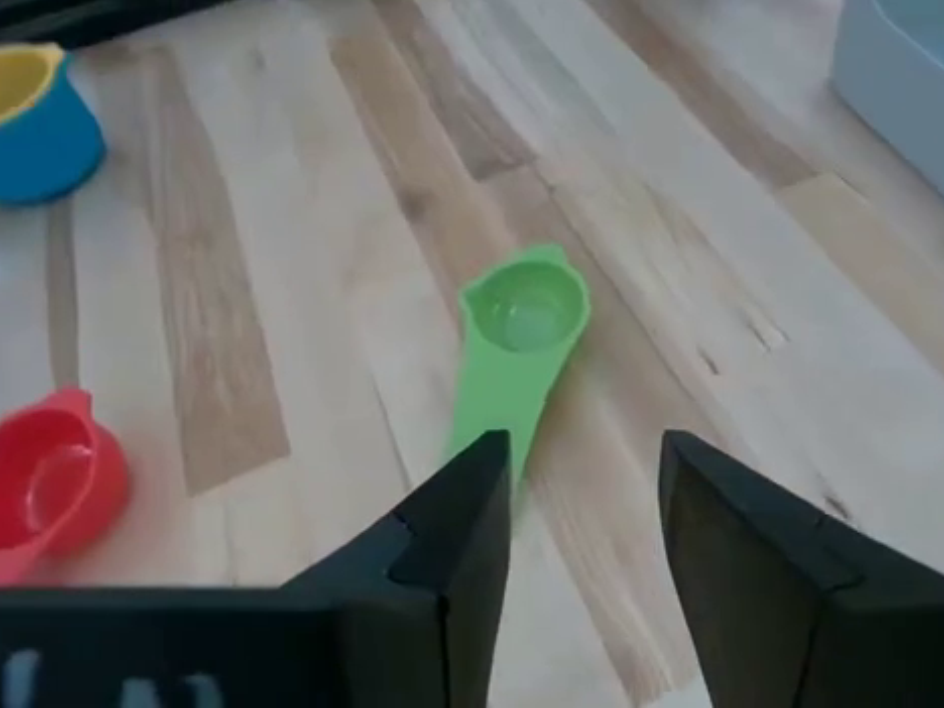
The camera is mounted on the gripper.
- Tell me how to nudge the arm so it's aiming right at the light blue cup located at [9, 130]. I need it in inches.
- 11.6 in left; 1.7 in up
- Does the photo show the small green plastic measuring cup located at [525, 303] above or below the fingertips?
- above
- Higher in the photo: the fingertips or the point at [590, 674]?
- the fingertips
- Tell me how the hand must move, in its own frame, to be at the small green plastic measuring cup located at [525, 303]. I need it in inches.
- 0.5 in left; 1.1 in down; 7.4 in forward
